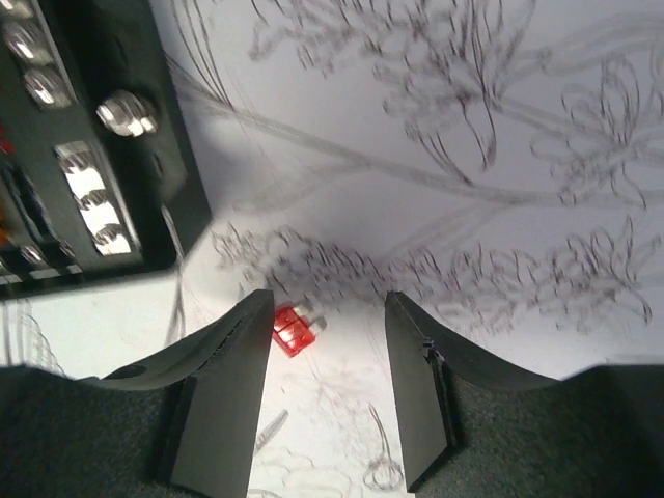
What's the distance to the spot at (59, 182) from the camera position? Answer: The depth is 4.2 in.
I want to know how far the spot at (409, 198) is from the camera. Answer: Around 5.5 in.
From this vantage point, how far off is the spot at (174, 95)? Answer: Somewhere near 4.8 in.
